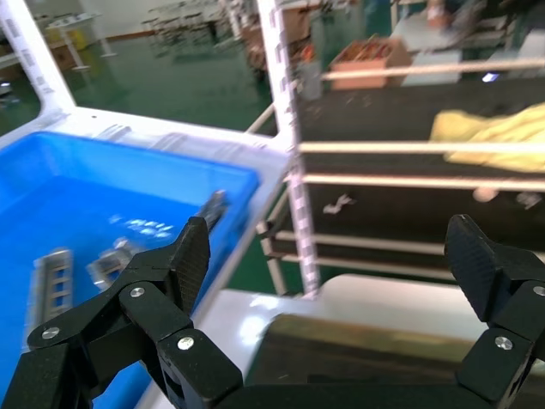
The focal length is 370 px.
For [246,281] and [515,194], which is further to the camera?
[246,281]

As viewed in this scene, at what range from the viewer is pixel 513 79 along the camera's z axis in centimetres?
141.0

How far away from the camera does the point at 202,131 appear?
707mm

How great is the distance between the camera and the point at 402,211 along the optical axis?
1.472m

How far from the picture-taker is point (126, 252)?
1.425ft

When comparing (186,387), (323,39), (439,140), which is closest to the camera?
(186,387)

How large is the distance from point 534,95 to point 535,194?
0.389 meters

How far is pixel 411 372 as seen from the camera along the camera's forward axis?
1.811ft

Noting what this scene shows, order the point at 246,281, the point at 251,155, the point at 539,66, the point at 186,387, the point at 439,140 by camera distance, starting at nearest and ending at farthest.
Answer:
the point at 186,387 → the point at 251,155 → the point at 439,140 → the point at 539,66 → the point at 246,281

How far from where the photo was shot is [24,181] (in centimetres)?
57.1

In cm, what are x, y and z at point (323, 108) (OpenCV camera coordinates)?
(21.4, -39.2, 152.3)

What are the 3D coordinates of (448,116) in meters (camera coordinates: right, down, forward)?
(0.556, -0.278, 1.135)

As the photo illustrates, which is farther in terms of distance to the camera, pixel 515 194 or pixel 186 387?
pixel 515 194

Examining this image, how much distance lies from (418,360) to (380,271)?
2.875ft

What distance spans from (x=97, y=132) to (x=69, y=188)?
191 mm

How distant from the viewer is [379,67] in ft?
5.303

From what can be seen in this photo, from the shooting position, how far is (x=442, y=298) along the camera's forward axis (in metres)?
0.690

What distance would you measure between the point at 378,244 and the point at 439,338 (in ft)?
2.626

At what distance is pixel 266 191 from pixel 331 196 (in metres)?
1.145

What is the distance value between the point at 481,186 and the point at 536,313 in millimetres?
1046

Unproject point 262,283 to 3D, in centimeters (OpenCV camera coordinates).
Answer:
(-4.8, 39.9, 188.4)

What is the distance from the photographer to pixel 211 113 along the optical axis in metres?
3.949

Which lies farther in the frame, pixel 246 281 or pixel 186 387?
pixel 246 281
